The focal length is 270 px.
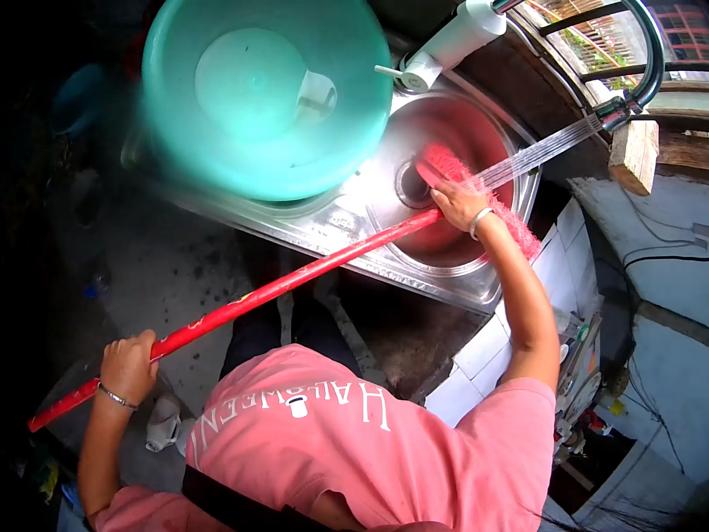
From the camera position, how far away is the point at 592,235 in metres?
0.72

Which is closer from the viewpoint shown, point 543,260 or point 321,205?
point 321,205

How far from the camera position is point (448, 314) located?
676 mm

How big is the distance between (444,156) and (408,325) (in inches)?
18.51

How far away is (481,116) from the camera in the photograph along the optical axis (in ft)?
1.40

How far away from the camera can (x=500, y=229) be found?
1.198ft

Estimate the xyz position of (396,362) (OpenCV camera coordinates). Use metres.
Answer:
(0.111, 0.256, 0.688)

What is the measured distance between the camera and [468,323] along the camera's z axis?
1.967 feet

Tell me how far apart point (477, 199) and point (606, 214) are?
0.58m

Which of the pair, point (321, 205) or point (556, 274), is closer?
point (321, 205)

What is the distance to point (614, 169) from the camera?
280mm

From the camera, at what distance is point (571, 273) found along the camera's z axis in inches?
24.70

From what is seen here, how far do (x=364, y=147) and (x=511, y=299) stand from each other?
0.979 ft

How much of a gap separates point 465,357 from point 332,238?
433 millimetres

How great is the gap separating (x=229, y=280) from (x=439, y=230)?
0.95 m

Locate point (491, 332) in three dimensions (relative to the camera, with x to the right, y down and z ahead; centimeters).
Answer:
(32.8, 16.2, 58.5)

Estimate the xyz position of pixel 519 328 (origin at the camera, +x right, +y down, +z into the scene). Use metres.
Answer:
(0.222, 0.086, 0.313)

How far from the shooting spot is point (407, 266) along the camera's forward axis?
1.465ft

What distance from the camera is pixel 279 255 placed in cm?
116.2

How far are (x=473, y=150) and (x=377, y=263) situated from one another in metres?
0.35
